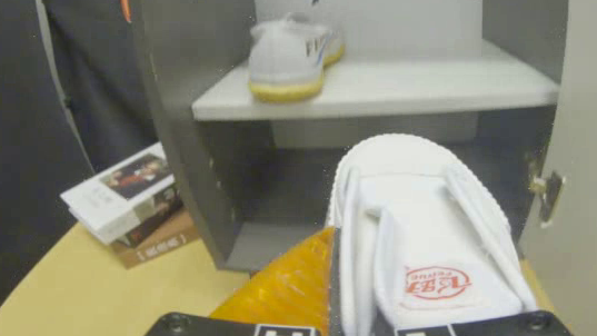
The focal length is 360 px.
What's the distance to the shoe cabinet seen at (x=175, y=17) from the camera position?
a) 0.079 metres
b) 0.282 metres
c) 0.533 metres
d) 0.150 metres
b)
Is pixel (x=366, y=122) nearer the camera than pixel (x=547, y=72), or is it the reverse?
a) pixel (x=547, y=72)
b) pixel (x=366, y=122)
a)
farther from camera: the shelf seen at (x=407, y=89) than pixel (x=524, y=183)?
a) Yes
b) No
b)
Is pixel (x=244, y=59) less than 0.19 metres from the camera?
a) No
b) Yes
a)
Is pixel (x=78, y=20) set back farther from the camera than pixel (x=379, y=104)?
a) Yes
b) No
a)
